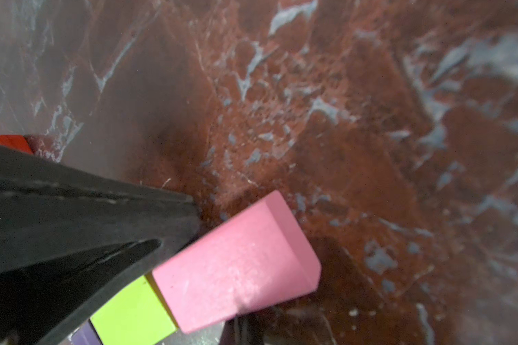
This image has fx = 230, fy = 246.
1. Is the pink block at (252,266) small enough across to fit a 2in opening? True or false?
true
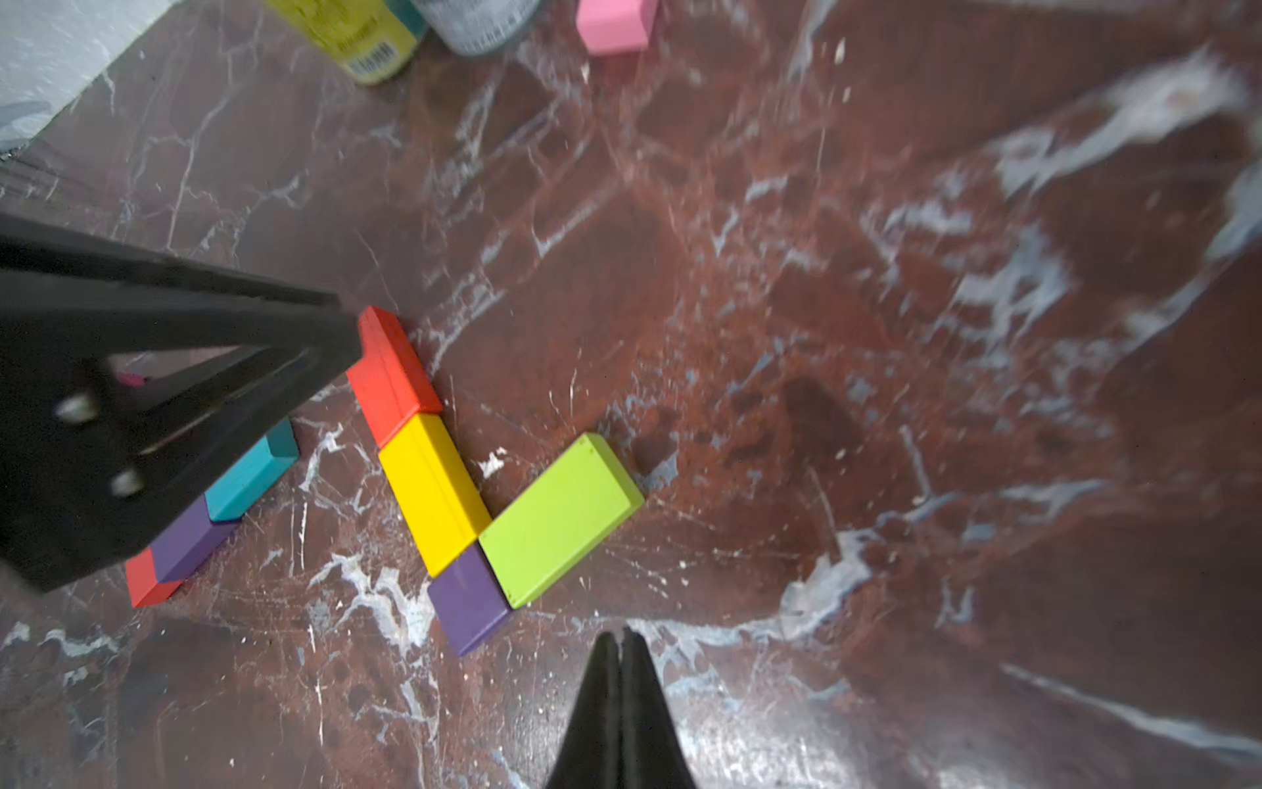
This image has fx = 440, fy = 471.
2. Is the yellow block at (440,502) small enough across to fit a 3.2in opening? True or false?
true
